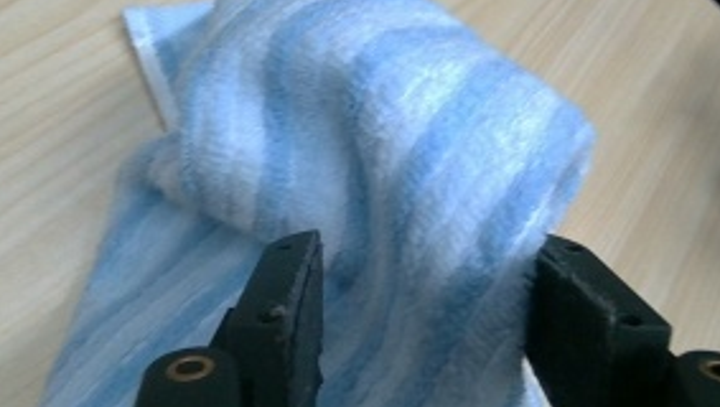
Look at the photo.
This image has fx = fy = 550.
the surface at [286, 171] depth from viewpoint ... 0.122 m
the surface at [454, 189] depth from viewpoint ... 0.095 m
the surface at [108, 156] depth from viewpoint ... 0.175 m
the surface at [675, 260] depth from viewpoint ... 0.242 m
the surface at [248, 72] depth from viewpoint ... 0.124 m
